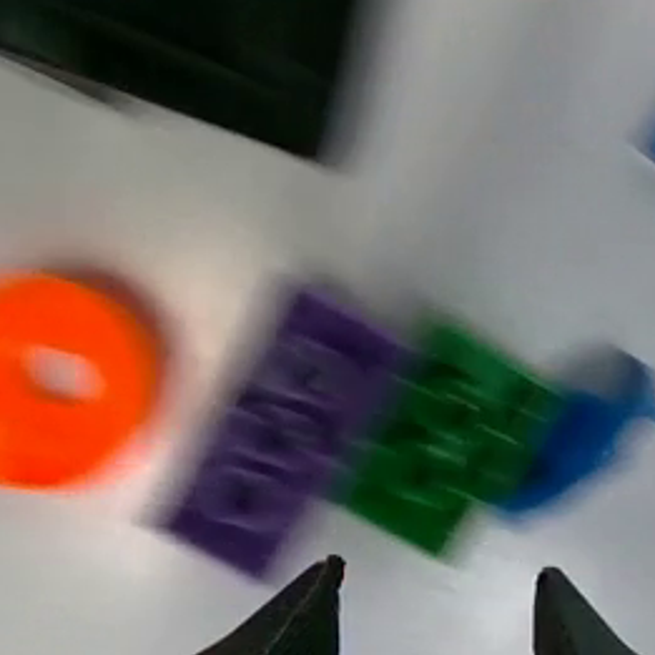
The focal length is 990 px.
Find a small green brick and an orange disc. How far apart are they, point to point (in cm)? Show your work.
Small green brick: pixel (452, 450), depth ≈ 21.6 cm
Orange disc: pixel (51, 365), depth ≈ 21.4 cm
Offset in the image plane ≈ 9.0 cm
Depth offset = 21.6 - 21.4 = 0.2 cm
Total distance = sqrt(offset in the image plane^2 + depth offset^2) = sqrt(9.0^2 + 0.2^2) = 9.0 cm
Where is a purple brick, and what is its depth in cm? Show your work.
Pixel: (330, 370)
Opposite edges: (209, 554), (360, 316)
Apparent span = sqrt((360 - 209)^2 + (554 - 316)^2) = 282 px
Actual span ≈ 6.1 cm
Distance from the camera = focal length * actual span / apparent span = 990 * 6.1 / 282 = 21.4 cm
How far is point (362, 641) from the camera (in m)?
0.24
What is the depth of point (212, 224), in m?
0.22
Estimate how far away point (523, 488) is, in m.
0.22
